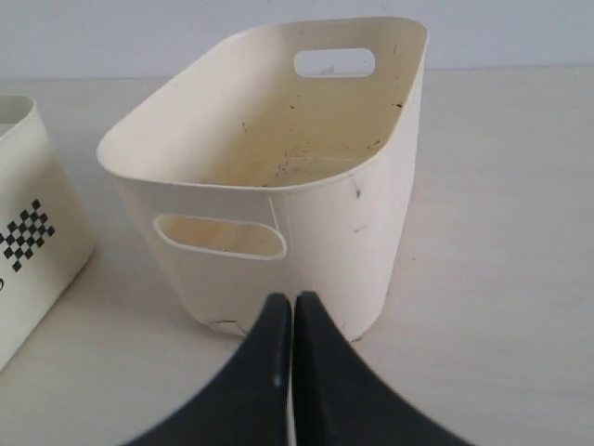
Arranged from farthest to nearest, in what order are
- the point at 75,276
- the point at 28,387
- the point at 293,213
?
the point at 75,276
the point at 28,387
the point at 293,213

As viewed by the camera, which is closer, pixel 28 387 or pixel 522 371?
pixel 522 371

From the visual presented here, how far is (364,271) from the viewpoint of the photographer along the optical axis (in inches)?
10.62

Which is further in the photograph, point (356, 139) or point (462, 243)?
point (356, 139)

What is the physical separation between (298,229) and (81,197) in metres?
0.365

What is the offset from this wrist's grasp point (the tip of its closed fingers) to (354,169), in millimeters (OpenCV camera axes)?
(28, -48, 96)

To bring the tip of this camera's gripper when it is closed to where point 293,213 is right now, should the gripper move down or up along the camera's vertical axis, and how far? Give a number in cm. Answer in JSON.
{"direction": "up", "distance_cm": 2.7}

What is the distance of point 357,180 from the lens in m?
0.220

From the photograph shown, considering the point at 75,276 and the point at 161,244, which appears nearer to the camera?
the point at 161,244

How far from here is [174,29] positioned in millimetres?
696

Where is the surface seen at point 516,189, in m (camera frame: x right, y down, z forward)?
(0.195, -0.012, 0.406)

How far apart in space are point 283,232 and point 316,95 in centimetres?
25.0

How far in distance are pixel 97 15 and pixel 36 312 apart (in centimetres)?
53.3

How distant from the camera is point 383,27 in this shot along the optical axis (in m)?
0.388

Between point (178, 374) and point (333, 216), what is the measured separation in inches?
6.57

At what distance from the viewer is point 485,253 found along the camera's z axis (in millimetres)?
351

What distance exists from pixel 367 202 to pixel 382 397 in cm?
16.6

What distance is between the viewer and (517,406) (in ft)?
0.847

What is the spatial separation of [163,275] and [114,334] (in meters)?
0.061

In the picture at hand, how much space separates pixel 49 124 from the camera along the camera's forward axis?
681 millimetres

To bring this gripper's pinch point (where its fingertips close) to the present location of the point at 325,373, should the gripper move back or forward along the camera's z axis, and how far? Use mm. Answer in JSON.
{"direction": "back", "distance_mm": 42}

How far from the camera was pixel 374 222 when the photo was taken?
0.824ft

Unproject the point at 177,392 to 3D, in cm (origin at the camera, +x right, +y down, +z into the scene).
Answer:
(-7.6, 12.2, 29.8)

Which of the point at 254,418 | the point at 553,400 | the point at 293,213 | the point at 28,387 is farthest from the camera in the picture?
the point at 28,387

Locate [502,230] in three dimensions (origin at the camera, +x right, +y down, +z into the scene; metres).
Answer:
(0.165, 0.022, 0.367)

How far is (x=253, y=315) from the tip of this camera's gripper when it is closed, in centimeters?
18.3

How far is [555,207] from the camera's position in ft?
1.244
